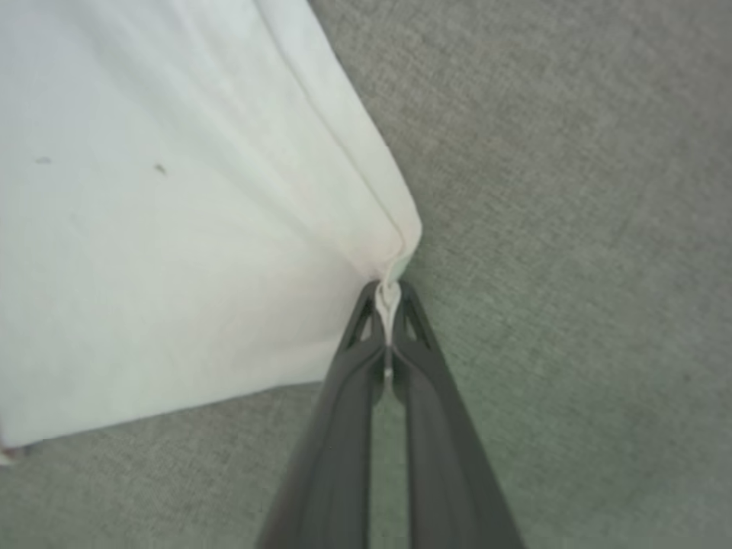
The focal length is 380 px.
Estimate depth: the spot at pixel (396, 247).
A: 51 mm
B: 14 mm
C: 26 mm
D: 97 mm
D

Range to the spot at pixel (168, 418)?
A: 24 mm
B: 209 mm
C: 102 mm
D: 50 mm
C

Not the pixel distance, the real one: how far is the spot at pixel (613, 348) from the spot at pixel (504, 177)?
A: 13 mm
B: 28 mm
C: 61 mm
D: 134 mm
C

